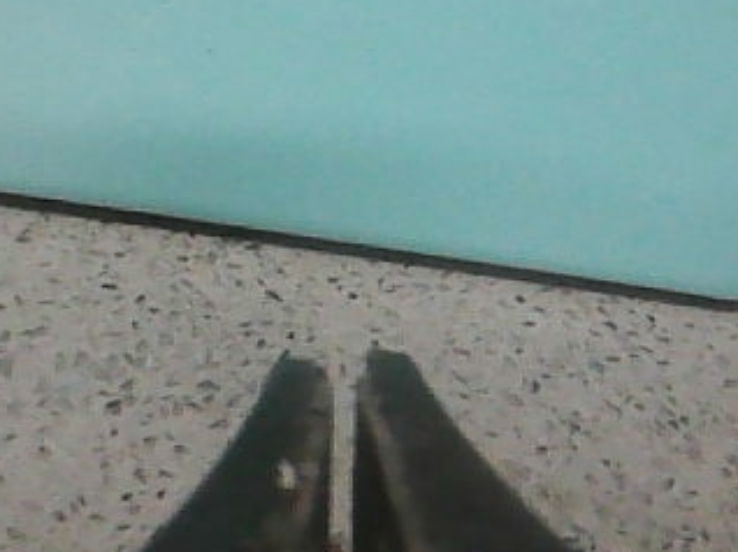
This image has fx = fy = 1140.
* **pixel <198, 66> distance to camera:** 17.1 cm
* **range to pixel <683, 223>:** 19.9 cm
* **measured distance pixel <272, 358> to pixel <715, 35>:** 8.4 cm
